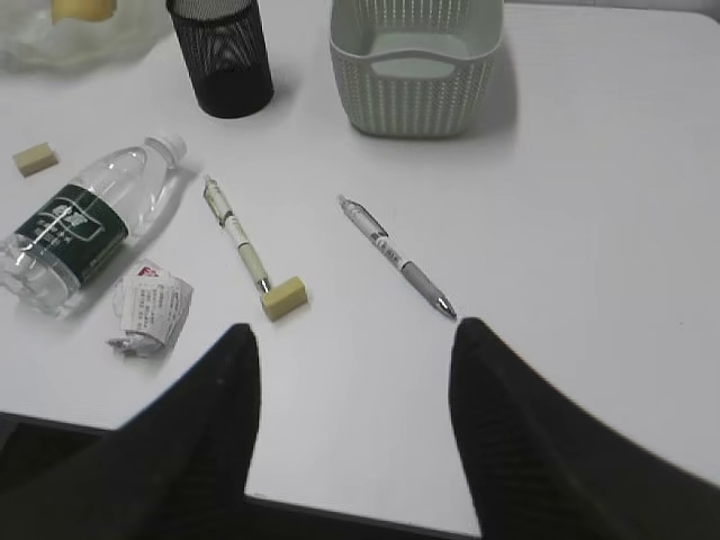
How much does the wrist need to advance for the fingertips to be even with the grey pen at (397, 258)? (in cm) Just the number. 27.9
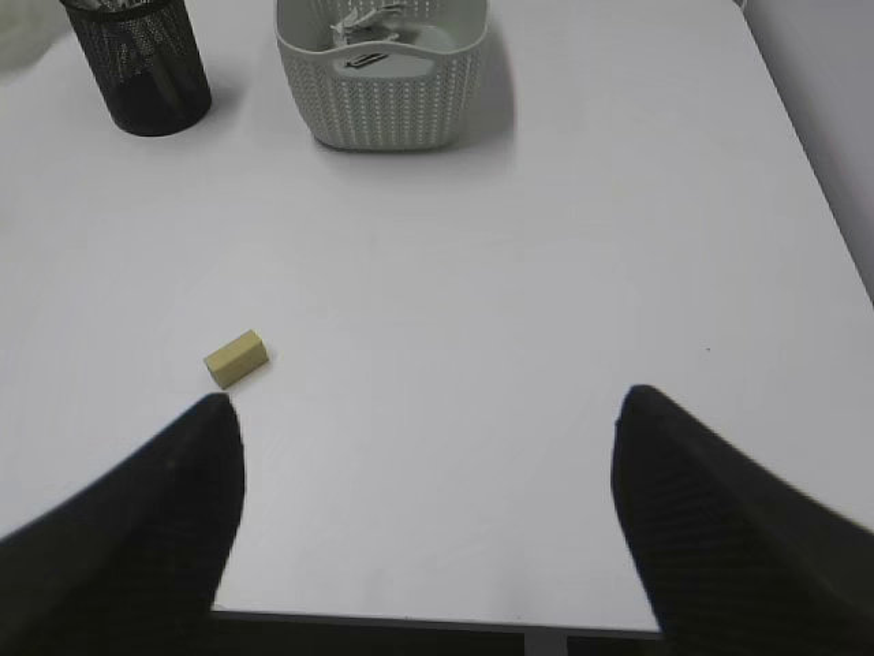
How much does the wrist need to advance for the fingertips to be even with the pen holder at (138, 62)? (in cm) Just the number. 40.3
